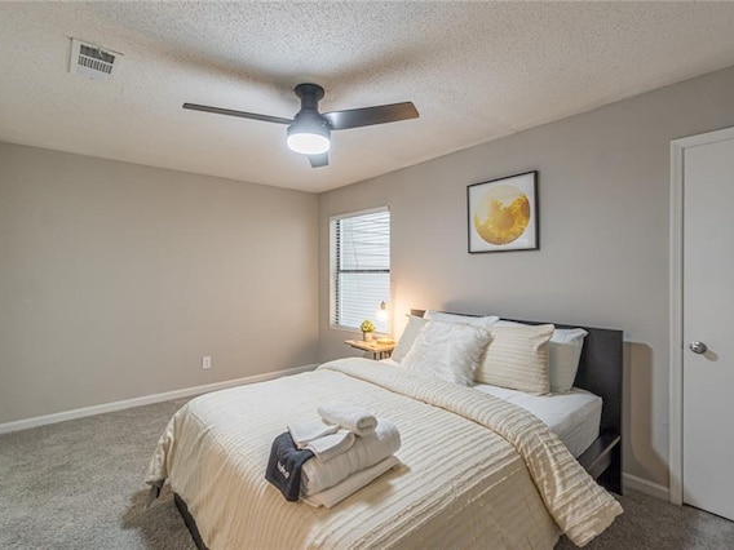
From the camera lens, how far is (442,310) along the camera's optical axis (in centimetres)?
357

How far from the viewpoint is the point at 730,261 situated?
208 centimetres

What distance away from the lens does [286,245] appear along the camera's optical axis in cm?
481

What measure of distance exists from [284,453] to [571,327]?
85.6 inches

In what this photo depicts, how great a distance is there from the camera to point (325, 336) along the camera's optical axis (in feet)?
16.4

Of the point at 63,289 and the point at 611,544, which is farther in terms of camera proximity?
the point at 63,289

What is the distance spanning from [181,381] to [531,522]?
3628 mm

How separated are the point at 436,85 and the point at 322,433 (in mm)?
1998

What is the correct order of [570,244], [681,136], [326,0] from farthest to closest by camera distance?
[570,244] > [681,136] > [326,0]

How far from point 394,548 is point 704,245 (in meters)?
2.29

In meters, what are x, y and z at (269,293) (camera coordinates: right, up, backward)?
(-1.19, -0.23, -4.66)

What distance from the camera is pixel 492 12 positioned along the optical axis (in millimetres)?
1641

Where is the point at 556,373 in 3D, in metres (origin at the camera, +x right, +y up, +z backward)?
(1.19, -0.62, -2.44)

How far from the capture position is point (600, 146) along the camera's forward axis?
8.42ft

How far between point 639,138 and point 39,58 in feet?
11.2

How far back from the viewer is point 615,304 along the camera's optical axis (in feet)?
8.19

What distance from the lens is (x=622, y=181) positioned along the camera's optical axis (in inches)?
97.4

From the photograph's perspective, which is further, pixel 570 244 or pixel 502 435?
pixel 570 244

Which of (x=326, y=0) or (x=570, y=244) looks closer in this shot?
(x=326, y=0)

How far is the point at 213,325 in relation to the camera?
4236 mm

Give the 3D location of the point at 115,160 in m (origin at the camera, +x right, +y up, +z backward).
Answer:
(-2.39, 1.09, -3.63)

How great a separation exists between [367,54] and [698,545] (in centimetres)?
294

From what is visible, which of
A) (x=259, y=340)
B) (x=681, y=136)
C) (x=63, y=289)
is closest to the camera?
(x=681, y=136)
